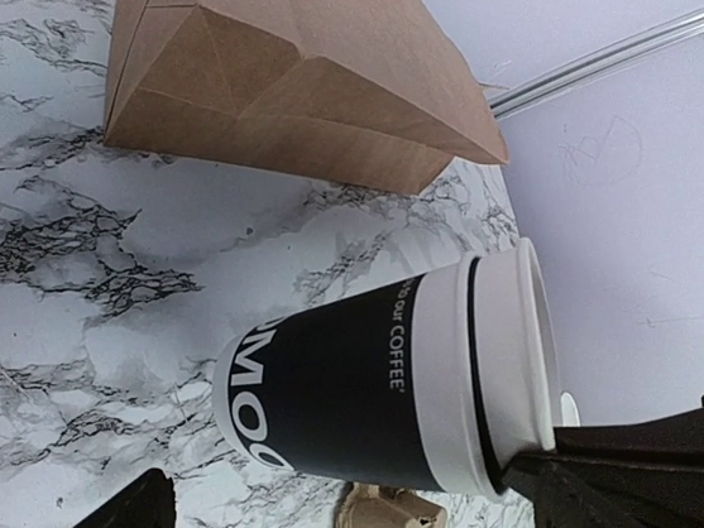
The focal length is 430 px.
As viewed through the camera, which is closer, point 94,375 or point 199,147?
point 94,375

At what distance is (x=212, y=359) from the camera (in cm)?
23.4

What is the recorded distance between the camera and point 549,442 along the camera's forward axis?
94mm

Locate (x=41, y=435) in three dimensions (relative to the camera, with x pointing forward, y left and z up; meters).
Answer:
(0.152, 0.146, -0.080)

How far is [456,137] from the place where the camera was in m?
0.301

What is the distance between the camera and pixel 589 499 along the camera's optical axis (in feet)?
0.226

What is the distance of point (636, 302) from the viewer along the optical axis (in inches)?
23.12

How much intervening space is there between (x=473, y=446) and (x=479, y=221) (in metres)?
0.485

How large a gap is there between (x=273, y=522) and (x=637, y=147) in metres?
0.731

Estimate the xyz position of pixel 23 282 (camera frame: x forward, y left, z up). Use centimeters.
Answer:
(16.6, 16.1, -0.8)

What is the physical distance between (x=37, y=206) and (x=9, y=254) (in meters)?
0.030

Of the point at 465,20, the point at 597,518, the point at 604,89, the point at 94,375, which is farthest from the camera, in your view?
the point at 604,89

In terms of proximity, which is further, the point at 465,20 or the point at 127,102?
the point at 465,20

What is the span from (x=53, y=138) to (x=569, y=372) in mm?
761

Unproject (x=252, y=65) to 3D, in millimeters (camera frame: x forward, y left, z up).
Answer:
(182, 46, 93)

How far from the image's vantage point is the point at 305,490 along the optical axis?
251 millimetres

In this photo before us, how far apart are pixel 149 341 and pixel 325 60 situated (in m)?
0.170

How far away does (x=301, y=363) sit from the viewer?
0.455 feet

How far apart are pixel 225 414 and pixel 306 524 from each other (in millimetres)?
140

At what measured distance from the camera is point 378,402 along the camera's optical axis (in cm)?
11.8

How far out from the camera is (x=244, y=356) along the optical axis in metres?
0.159

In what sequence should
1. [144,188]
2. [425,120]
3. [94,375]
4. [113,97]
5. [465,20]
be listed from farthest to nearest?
1. [465,20]
2. [425,120]
3. [144,188]
4. [113,97]
5. [94,375]
